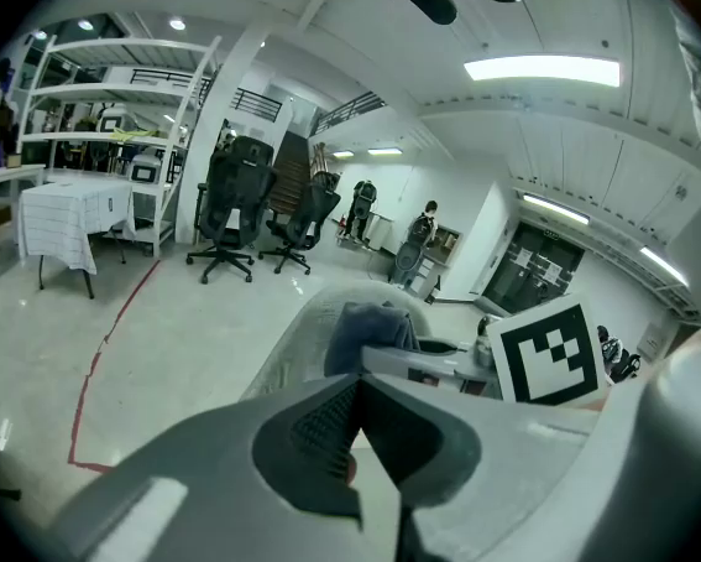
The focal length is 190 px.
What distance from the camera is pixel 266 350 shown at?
41.06 inches

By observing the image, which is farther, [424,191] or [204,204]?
[424,191]

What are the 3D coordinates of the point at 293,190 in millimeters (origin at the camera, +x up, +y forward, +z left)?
(2441, 4658, 1534)

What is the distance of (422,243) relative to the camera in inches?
110.74

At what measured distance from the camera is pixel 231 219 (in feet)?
4.125

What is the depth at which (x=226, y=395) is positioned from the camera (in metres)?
0.706

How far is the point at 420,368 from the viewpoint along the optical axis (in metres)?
0.129

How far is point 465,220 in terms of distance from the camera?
277.0cm

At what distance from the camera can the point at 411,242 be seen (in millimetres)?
2909

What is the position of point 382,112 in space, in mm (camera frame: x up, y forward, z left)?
(3297, 2899, -595)

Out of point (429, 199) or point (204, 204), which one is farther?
point (429, 199)

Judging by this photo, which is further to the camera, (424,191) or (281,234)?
(424,191)

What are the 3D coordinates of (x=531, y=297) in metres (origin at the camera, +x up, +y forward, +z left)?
(-0.387, 3.403, -4.321)

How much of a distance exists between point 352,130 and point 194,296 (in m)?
5.043

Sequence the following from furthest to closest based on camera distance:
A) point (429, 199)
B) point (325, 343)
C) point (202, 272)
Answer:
point (429, 199) → point (202, 272) → point (325, 343)

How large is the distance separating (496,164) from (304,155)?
5805 mm

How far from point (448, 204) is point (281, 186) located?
403.7cm

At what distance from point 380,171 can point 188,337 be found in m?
5.334

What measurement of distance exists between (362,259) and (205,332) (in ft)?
8.550

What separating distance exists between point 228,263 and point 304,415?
2.090 meters

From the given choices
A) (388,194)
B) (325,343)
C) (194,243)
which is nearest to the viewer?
(325,343)

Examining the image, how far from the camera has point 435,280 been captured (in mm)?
2989

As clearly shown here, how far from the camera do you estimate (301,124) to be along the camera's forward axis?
22.458 feet
